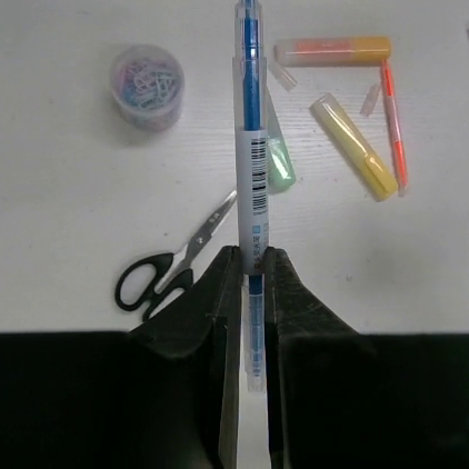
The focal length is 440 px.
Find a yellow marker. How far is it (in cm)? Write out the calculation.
Position in the image: (329, 112)
Endpoints: (319, 99), (390, 193)
Size in the image = sqrt((390 - 319)^2 + (193 - 99)^2) = 118 px
Actual size ≈ 11.5 cm
Distance = focal length * actual size / size in the image = 440 * 11.5 / 118 = 42.9 cm
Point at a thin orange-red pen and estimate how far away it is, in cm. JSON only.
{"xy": [388, 86], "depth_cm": 44.9}
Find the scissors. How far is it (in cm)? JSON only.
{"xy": [173, 266], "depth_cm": 38.1}
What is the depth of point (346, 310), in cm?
41.5
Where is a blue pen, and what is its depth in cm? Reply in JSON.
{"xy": [250, 60], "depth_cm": 11.9}
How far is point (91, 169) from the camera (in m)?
0.379
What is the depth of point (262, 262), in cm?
13.9
